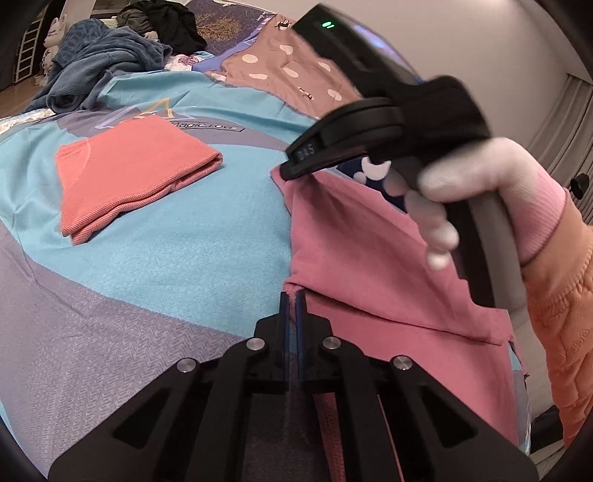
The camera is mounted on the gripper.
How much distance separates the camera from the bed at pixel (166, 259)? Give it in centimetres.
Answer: 13.4 centimetres, roughly.
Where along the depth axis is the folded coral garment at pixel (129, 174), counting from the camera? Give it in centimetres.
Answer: Close to 19.6 centimetres.
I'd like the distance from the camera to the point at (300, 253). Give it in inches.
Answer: I'd estimate 5.9 inches.
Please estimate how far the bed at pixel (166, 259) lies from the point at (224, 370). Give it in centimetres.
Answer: Somewhere around 9.9 centimetres.
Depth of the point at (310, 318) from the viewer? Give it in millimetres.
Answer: Estimated at 98 millimetres.
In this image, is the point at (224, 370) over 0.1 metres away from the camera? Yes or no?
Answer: No
